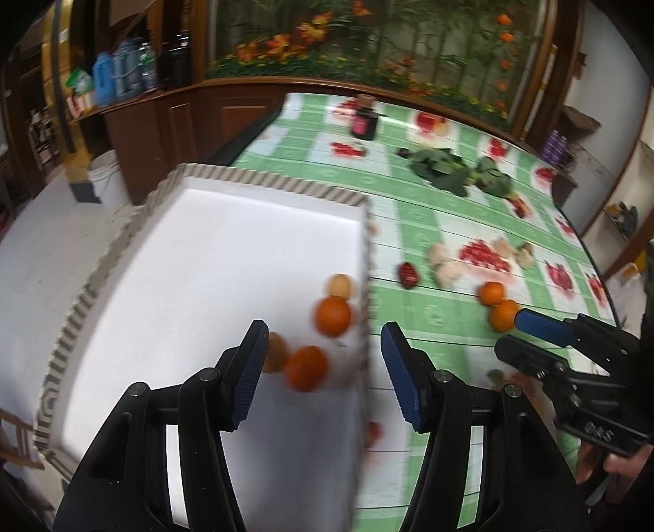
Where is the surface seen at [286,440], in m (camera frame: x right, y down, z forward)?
(-0.025, 0.114, 0.137)

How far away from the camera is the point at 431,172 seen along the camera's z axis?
38.6 centimetres

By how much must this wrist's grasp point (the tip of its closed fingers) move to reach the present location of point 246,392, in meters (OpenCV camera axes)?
(-0.028, 0.010, -0.051)

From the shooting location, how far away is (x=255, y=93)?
3.302ft

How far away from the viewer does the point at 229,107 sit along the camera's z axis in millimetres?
1058

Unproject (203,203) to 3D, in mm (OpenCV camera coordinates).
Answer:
(-139, -73, 259)

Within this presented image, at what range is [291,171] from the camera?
1.129 ft

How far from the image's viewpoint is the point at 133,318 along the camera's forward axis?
0.16 metres

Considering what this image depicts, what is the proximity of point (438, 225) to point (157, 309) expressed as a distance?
0.33 metres

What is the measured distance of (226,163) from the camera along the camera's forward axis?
0.33m

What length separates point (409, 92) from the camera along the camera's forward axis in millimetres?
1003

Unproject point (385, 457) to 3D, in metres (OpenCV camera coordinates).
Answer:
(0.043, 0.135, 0.138)

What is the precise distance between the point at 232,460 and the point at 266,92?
4.420 ft

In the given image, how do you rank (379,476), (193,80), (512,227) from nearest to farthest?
1. (379,476)
2. (512,227)
3. (193,80)

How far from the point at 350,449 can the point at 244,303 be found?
13.9 cm

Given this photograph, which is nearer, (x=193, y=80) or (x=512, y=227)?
(x=512, y=227)

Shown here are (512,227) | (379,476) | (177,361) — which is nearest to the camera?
(379,476)

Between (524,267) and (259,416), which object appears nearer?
(259,416)

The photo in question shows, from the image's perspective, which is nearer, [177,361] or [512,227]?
[177,361]

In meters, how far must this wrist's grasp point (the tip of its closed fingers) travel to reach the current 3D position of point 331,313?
0.05

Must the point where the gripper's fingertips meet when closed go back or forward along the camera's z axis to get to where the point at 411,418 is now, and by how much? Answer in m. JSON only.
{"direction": "back", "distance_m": 0.061}

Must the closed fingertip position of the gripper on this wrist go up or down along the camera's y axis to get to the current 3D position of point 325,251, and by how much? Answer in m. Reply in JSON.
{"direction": "up", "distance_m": 0.051}

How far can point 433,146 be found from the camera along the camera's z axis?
0.50 m

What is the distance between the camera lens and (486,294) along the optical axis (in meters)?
0.22

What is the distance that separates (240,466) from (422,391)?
13.3cm

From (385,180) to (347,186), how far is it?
2.76 inches

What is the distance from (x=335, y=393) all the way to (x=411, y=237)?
19.7 cm
